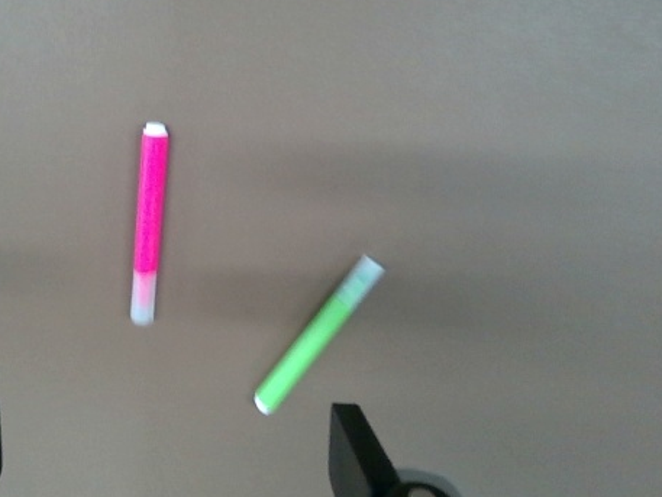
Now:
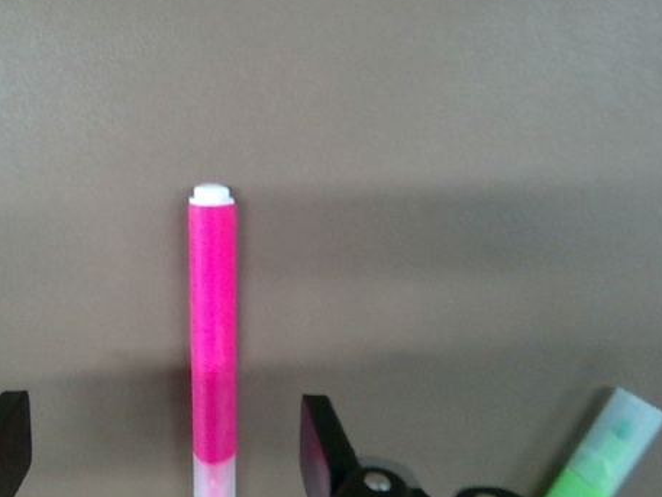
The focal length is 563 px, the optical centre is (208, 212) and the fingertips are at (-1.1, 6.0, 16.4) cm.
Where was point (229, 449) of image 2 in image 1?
[153, 265]
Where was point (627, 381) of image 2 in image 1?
[370, 252]
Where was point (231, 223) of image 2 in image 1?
[164, 146]
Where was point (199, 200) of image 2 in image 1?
[148, 132]
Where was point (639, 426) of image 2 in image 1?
[370, 275]
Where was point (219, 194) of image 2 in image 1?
[159, 128]
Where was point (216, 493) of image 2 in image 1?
[144, 291]
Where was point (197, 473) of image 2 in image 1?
[135, 279]
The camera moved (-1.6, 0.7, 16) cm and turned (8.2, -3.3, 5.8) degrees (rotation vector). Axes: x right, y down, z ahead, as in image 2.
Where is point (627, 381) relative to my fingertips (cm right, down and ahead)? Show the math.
Same point in image 1: (370, 252)
Lens distortion: small
Corrected for the turn = (370, 252) rotated by (-8.2, 3.3, -5.8) degrees = (417, 317)
Shift in x = 417 - 627 = -210 px
Pixels from centre = 417 - 208 = 209 px
Depth = (focal length × move right - pixels from centre × move ahead) / shift = (563 × (-1.6) - 209 × 16) / (-210) = (-900.8 - 3344) / (-210) = -4244.8 / (-210) = 20.2 cm
Right of the camera ≈ 15.3 cm
Down from the camera ≈ 6.2 cm
Offset = (right, down, depth) - fingertips = (15.3, 6.2, 20.2) - (-1.1, 6.0, 16.4) = (16.4, 0.2, 3.8) cm
Would closing now pinch that exact spot? no
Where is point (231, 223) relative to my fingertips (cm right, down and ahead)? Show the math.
Same point in image 1: (164, 146)
Lens distortion: small
Corrected for the turn = (164, 146) rotated by (-8.2, 3.3, -5.8) degrees = (194, 230)
Shift in x = 194 - 231 = -37 px
Pixels from centre = 194 - 208 = -14 px
Depth = (focal length × move right - pixels from centre × move ahead) / shift = (563 × (-1.6) - (-14) × 16) / (-37) = (-900.8 - (-224)) / (-37) = -676.8 / (-37) = 18.3 cm
Right of the camera = (x - centre x) × depth / focal length = (231 - 208) × 18.3 / 563 = 0.7 cm
Down from the camera = (y - centre y) × depth / focal length = (223 - 212) × 18.3 / 563 = 0.4 cm
Offset = (right, down, depth) - fingertips = (0.7, 0.4, 18.3) - (-1.1, 6.0, 16.4) = (1.8, -5.6, 1.9) cm
Would closing now pinch that exact spot? no
